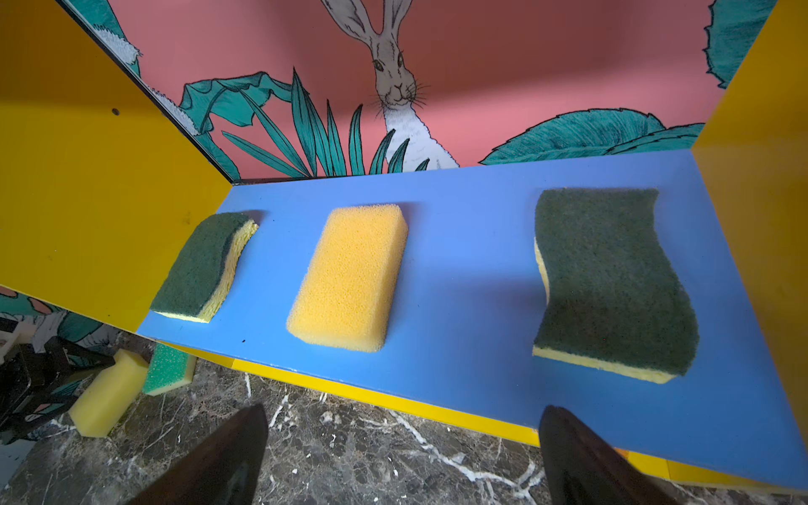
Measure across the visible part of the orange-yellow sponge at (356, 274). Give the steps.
Physical size ≈ 7.2 cm
Opposite edges: (310, 264), (396, 283)
Apparent size = sqrt((396 - 310)^2 + (283 - 264)^2) = 88 px
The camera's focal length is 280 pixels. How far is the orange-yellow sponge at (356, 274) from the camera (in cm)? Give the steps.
Distance from the camera = focal length * physical size / apparent size = 280 * 7.2 / 88 = 22.9 cm
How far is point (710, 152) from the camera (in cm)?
19.1
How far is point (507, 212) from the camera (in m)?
0.233
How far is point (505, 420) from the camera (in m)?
0.161
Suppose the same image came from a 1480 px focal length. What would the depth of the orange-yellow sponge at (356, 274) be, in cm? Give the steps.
Distance from the camera = focal length * physical size / apparent size = 1480 * 7.2 / 88 = 121.1 cm
